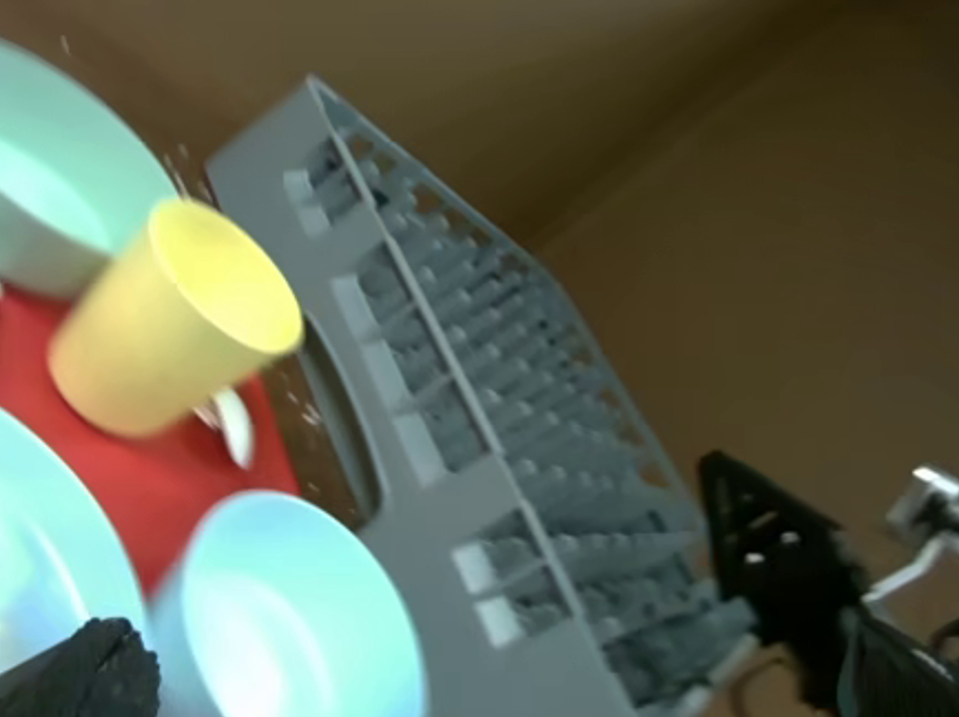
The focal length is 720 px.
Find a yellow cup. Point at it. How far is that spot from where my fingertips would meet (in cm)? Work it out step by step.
Where the fingertips would meet: at (489, 654), depth ~ 9.5 cm
Yellow cup: at (182, 321), depth ~ 26.0 cm
Ahead = object depth - fingertip depth = 26.0 - 9.5 = 16.5 cm
Right of the fingertips ~ -11.3 cm
Down from the fingertips ~ -6.2 cm
Total distance = sqrt(ahead**2 + right**2 + down**2) = sqrt(16.5**2 + (-11.3)**2 + (-6.2)**2) = 20.9 cm
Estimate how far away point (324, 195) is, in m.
0.472
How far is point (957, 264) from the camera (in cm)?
81.3
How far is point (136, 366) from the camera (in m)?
0.275
